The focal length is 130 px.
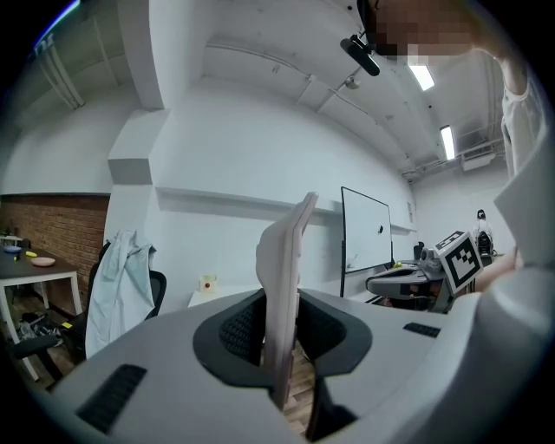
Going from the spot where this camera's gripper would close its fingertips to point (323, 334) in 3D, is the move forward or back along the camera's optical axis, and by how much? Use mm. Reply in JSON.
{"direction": "back", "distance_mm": 49}

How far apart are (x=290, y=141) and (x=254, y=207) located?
0.84m

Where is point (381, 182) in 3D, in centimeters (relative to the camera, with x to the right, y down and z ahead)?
(193.7, -73.7, 201.9)

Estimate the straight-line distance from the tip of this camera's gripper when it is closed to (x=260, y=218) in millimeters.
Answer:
1112

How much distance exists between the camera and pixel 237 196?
1.03m

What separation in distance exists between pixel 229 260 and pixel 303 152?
53.08 inches

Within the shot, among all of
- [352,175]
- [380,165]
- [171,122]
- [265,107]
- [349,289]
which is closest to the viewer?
[171,122]

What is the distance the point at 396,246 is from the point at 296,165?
2544mm

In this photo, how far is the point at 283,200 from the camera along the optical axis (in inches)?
45.21

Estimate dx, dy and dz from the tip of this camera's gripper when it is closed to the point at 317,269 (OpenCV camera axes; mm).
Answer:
(434, 469, 1246)

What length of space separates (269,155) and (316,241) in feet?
3.34

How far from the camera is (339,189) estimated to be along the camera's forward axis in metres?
1.48

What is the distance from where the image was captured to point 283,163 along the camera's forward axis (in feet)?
4.01

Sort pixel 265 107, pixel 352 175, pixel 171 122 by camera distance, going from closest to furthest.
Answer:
pixel 171 122 < pixel 265 107 < pixel 352 175

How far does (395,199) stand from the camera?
7.195 feet

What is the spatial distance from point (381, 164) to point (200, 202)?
3.30 meters

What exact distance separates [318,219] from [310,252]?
38.6 cm

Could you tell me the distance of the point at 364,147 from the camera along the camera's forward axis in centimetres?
201.5

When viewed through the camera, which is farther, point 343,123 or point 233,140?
point 343,123

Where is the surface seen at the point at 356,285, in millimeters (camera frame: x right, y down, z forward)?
(1115, 901, 1569)

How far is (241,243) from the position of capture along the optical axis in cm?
110.7

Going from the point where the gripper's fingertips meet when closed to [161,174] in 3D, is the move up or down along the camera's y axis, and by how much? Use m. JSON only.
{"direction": "up", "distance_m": 0.418}

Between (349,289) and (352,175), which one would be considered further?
(352,175)

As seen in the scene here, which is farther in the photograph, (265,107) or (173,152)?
(265,107)

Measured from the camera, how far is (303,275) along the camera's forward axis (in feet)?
4.21

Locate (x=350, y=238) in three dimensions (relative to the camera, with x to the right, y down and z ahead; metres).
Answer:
(0.727, 0.161, 1.195)

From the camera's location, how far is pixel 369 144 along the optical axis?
84.04 inches
